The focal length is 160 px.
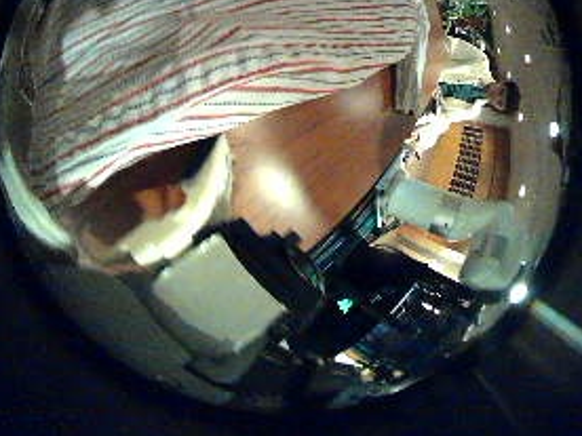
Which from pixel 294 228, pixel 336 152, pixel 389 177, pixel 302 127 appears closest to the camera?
pixel 302 127

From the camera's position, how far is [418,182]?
0.304 m

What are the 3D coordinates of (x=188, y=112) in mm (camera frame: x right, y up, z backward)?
(-26, 22, -29)

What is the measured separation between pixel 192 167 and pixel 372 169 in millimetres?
147

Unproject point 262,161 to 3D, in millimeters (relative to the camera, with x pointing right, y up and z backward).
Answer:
(-14, 27, -76)

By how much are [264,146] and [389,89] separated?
132mm

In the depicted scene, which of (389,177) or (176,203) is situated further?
(389,177)

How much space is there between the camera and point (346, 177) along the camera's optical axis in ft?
0.403

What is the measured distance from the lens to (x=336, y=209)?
0.455ft

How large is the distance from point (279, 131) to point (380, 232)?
17.45 inches

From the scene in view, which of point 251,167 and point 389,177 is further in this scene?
point 389,177

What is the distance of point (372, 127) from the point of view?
4.30 inches

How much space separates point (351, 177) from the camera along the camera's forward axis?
127 millimetres

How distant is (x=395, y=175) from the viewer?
0.315m

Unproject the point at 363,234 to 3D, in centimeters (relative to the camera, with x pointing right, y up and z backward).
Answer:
(16.5, -5.1, -38.5)

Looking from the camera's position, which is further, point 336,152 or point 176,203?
point 336,152

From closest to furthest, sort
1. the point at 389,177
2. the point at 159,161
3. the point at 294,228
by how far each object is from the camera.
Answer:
1. the point at 159,161
2. the point at 294,228
3. the point at 389,177

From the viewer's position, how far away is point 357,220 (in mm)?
316

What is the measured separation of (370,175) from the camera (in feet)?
0.478

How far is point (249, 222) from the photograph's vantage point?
9.5 centimetres

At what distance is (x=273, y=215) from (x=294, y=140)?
4.7cm

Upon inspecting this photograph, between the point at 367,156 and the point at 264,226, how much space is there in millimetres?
101

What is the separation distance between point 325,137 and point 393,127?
103 millimetres
